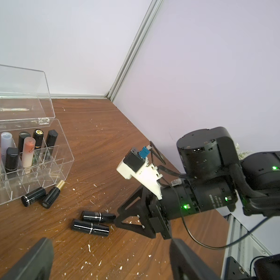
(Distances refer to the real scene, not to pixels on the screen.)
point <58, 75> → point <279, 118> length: 70.3 centimeters.
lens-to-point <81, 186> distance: 35.4 centimeters.
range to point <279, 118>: 54.5 centimeters.
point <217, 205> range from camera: 25.6 centimeters.
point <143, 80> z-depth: 71.9 centimeters.
